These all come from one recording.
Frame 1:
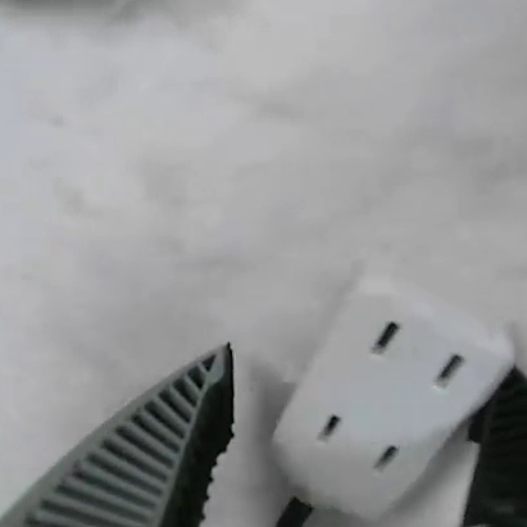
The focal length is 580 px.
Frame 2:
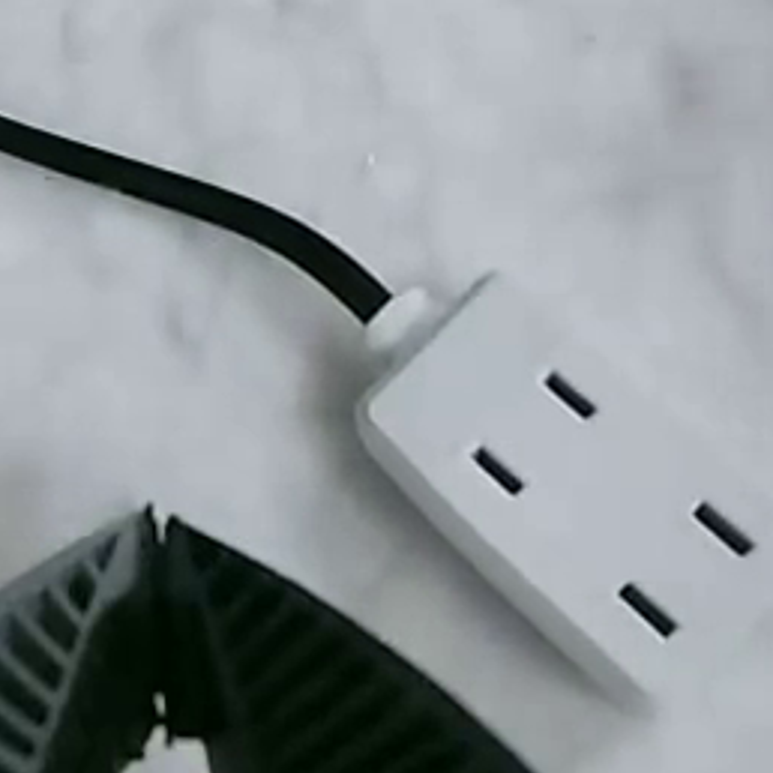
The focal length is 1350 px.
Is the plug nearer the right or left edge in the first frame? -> right
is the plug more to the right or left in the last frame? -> right
